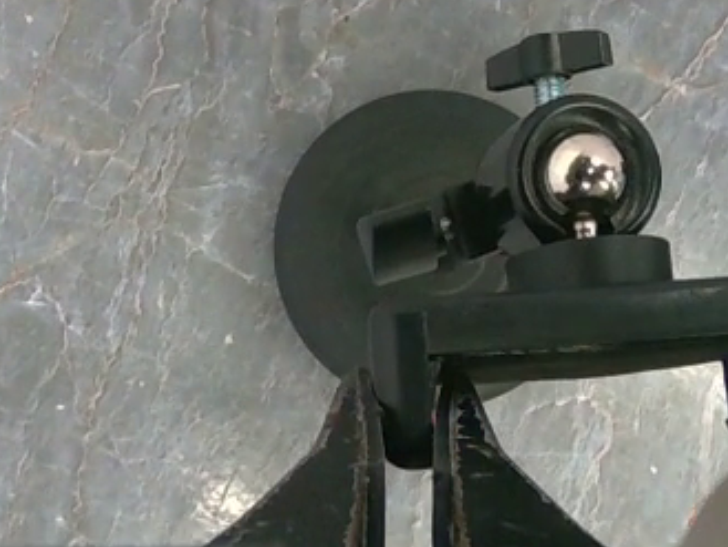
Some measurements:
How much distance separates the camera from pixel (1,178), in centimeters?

31.5

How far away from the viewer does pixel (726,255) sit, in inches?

12.5

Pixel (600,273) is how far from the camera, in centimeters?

12.9

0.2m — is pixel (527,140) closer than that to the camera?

Yes.

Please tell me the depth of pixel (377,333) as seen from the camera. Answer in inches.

5.0

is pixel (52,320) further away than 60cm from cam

No.

